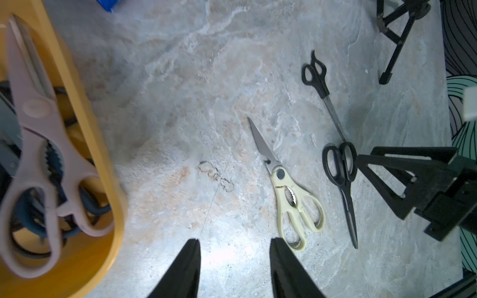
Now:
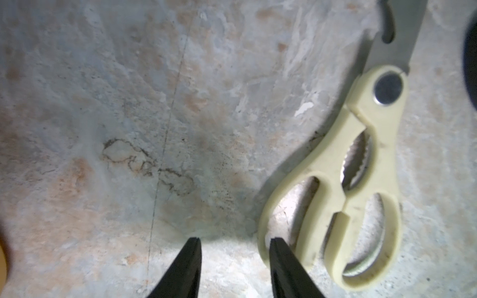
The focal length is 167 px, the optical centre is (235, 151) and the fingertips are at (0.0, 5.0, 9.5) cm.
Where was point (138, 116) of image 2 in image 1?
[218, 153]
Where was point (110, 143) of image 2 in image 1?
[202, 162]
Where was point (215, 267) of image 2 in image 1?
[235, 232]
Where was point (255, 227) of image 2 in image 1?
[256, 212]
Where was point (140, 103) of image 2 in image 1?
[220, 148]
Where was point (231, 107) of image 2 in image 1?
[254, 158]
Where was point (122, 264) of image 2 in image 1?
[188, 227]
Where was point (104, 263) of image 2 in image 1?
[178, 226]
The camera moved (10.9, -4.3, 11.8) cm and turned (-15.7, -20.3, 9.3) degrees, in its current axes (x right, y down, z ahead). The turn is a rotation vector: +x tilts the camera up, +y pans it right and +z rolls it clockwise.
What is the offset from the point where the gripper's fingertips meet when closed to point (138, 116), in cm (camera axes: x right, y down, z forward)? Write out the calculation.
Same point in image 1: (218, 153)
Lens distortion: small
With the camera's turn undone = (218, 153) rotated by (15.7, 20.3, -9.3) degrees = (275, 103)
Disparity in x = 275 - 138 = 137 px
Pixels from centre = 275 - 235 = 40 px
Depth = (focal length * move right - pixels from centre * move ahead) / disparity = (167 * 10.9 - 40 * 11.8) / 137 = (1820.3 - 472) / 137 = 1348.3 / 137 = 9.8 cm
Right of the camera = (x - centre x) * depth / focal length = (138 - 235) * 9.8 / 167 = -5.7 cm
Down from the camera = (y - centre y) * depth / focal length = (116 - 151) * 9.8 / 167 = -2.1 cm
Offset = (right, down, depth) - fingertips = (-5.7, -2.1, 9.8) - (0.0, 5.0, 9.5) = (-5.7, -7.1, 0.3) cm
If I closed now, would that point be between the fingertips? no
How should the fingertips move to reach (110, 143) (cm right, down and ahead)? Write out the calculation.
Same point in image 1: (202, 162)
Lens distortion: small
With the camera's turn undone = (202, 162) rotated by (15.7, 20.3, -9.3) degrees = (260, 116)
Disparity in x = 260 - 110 = 150 px
Pixels from centre = 260 - 235 = 25 px
Depth = (focal length * move right - pixels from centre * move ahead) / disparity = (167 * 10.9 - 25 * 11.8) / 150 = (1820.3 - 295) / 150 = 1525.3 / 150 = 10.2 cm
Right of the camera = (x - centre x) * depth / focal length = (110 - 235) * 10.2 / 167 = -7.6 cm
Down from the camera = (y - centre y) * depth / focal length = (143 - 151) * 10.2 / 167 = -0.5 cm
Offset = (right, down, depth) - fingertips = (-7.6, -0.5, 10.2) - (0.0, 5.0, 9.5) = (-7.6, -5.5, 0.7) cm
If I closed now, would that point be between the fingertips? no
